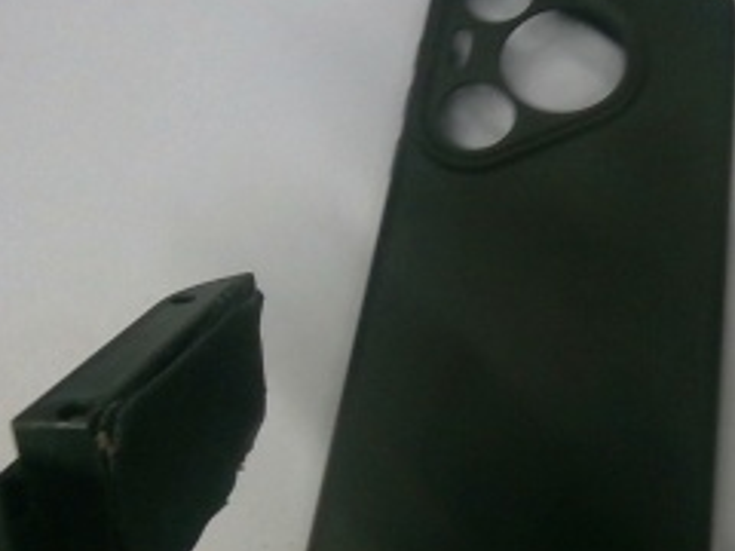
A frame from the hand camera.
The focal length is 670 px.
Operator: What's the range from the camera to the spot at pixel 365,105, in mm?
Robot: Looks like 170 mm.
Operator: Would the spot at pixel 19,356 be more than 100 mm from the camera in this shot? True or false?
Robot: true
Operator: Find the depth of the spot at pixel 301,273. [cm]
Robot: 15.9 cm, roughly.
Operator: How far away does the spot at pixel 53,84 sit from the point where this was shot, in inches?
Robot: Maybe 7.5 in.
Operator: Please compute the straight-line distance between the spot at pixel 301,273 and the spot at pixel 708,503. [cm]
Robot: 10.0 cm or so.
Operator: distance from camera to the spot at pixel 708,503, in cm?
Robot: Roughly 11.8 cm from the viewpoint.
